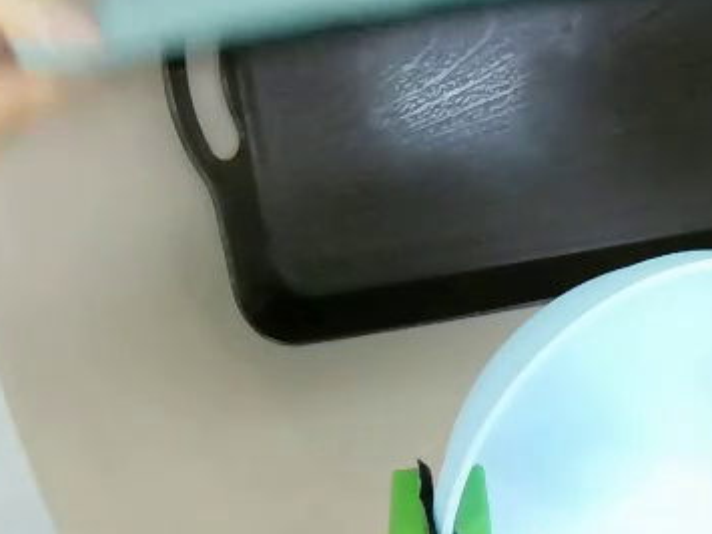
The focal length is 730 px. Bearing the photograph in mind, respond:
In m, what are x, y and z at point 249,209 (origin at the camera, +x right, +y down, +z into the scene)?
(-0.058, -0.031, 0.393)

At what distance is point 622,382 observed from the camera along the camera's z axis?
15.0 centimetres

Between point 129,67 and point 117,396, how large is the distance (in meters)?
0.188

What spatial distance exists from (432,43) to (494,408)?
0.292 m

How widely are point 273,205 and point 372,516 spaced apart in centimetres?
20.7

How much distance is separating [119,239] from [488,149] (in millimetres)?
211

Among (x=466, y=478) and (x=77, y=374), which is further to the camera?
(x=77, y=374)

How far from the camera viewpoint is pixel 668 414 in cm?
15.5

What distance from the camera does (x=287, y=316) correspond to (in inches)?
15.86

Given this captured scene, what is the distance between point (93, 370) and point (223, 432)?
0.085 metres

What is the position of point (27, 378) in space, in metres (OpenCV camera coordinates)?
(-0.197, 0.067, 0.403)

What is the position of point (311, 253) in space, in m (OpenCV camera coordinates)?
(-0.024, -0.007, 0.402)

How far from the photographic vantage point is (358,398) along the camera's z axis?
16.79 inches

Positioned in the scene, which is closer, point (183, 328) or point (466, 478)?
point (466, 478)

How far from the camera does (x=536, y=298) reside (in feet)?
1.345

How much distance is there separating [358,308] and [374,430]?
81mm

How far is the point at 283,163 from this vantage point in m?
0.389

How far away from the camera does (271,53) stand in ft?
1.230

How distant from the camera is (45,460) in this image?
416 millimetres

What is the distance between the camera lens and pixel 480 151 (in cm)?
39.7
